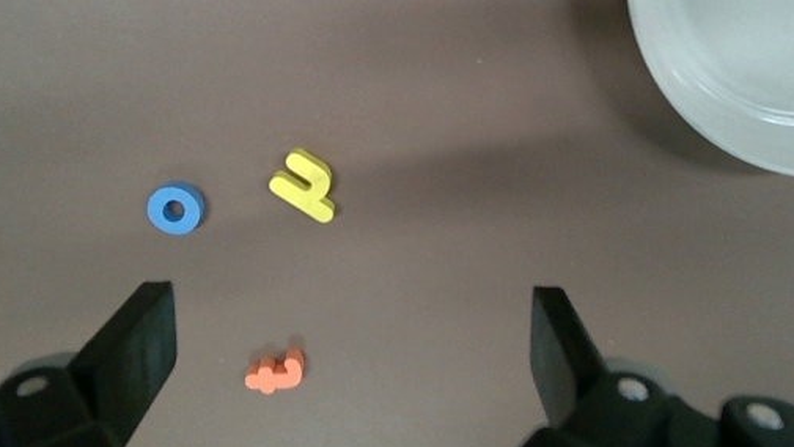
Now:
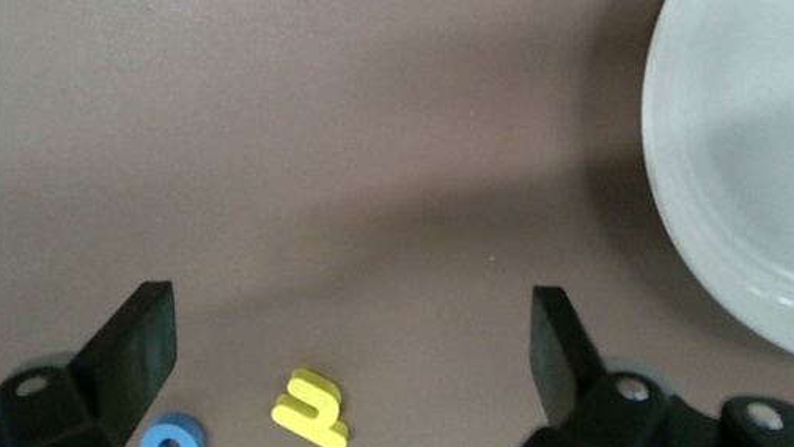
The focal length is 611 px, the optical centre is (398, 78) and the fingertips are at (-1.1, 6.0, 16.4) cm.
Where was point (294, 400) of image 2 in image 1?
[291, 173]
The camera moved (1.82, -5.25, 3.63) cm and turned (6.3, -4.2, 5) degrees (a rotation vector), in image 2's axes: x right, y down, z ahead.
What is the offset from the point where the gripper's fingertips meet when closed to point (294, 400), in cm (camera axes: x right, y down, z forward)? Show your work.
Same point in image 1: (291, 173)
Lens distortion: small
Without the rotation = (291, 173) rotated by (-6.3, 4.2, -5) degrees = (346, 249)
Shift in y = 249 - 400 = -151 px
Pixels from centre = 249 - 78 = 171 px
Depth = (focal length * move down - pixels from centre * move ahead) / shift = (611 * (-5.25) - 171 * 3.63) / (-151) = (-3207.75 - 620.73) / (-151) = -3828.48 / (-151) = 25.4 cm
Right of the camera: about -4.4 cm
Down from the camera: about 13.6 cm
Offset = (right, down, depth) - fingertips = (-4.4, 13.6, 25.4) - (-1.1, 6.0, 16.4) = (-3.3, 7.6, 9.0) cm
Between the fingers? no
